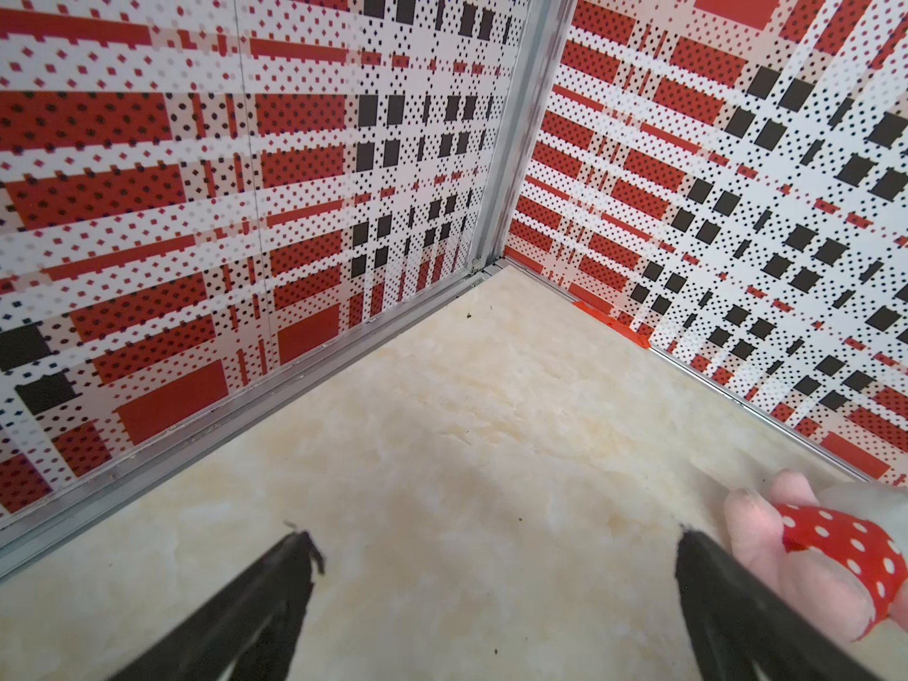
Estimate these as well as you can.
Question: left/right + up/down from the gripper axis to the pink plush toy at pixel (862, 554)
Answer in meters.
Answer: 0.245 m right and 0.145 m down

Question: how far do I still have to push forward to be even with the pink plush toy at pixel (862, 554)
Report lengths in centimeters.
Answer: about 10.1 cm

